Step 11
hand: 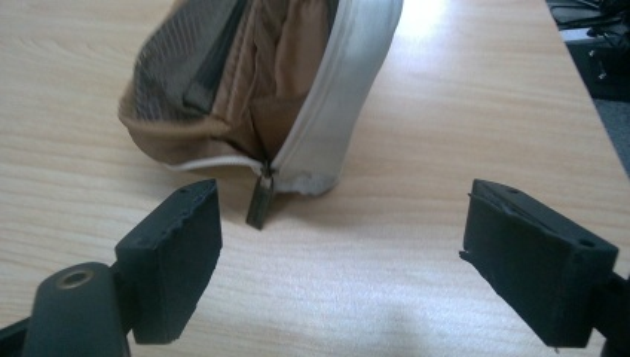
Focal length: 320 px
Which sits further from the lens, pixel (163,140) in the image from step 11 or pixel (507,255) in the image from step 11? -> pixel (163,140) in the image from step 11
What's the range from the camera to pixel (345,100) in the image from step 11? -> 4.8 inches
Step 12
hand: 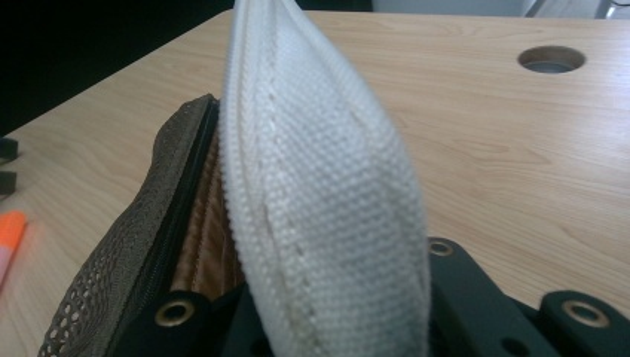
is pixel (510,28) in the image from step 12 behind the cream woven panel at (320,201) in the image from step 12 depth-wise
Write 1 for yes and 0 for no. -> 1
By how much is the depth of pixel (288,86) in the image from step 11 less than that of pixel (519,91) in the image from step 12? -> 1.6 inches
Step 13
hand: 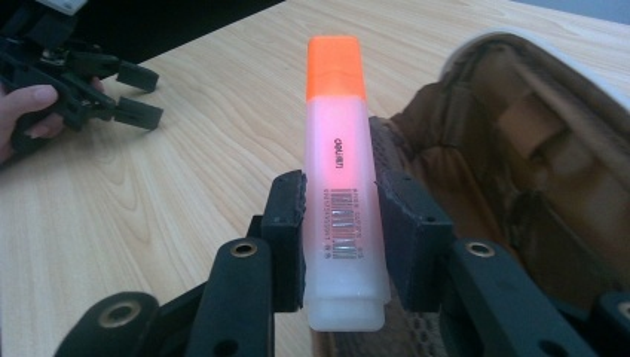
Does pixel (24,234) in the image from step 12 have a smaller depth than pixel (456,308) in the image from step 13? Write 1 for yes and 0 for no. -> 0
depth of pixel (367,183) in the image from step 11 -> 6.9 inches
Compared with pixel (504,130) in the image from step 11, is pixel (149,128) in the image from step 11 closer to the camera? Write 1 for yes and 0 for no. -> 1
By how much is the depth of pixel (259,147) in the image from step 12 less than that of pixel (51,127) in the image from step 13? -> 9.7 inches
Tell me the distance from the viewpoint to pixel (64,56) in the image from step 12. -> 20.3 inches
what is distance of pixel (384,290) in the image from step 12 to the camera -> 2.4 inches
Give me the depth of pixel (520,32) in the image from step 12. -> 12.9 inches
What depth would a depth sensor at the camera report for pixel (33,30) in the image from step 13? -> 10.4 inches
